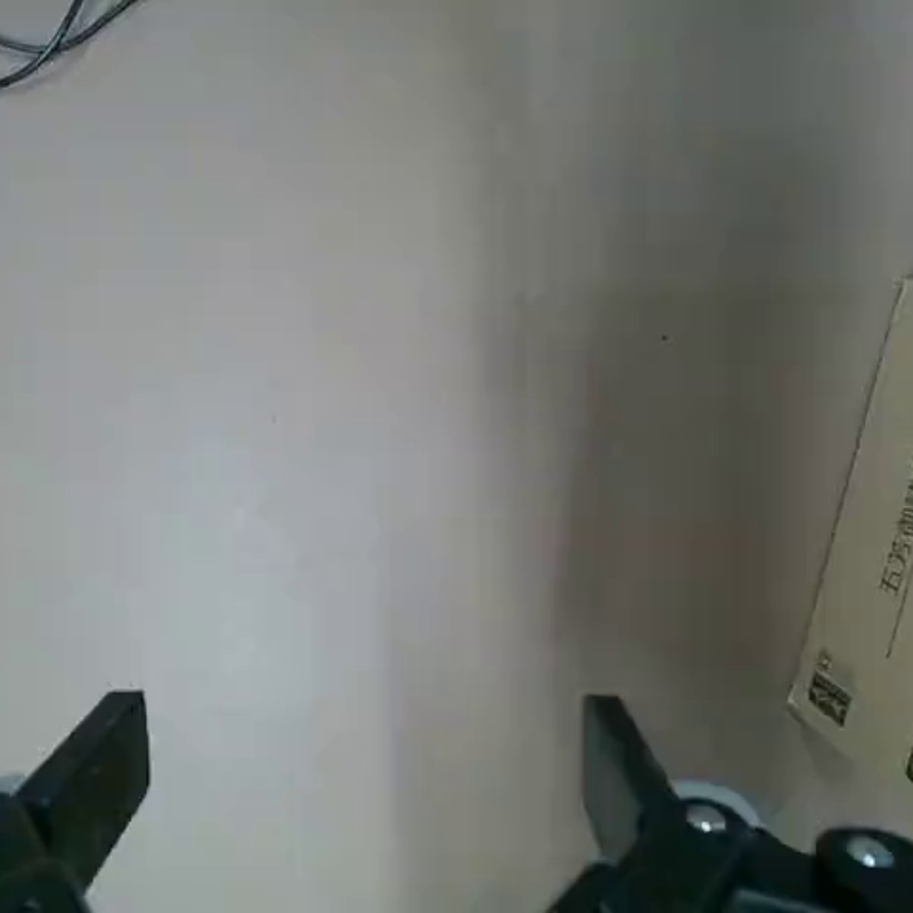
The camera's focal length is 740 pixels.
- how far forward must the claw go to be level with the box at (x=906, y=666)
(in m) Tell me briefly.
- 0.297 m more.
- Is the box on the gripper's right or left side? Tell me briefly.
- Going by the photo, right.
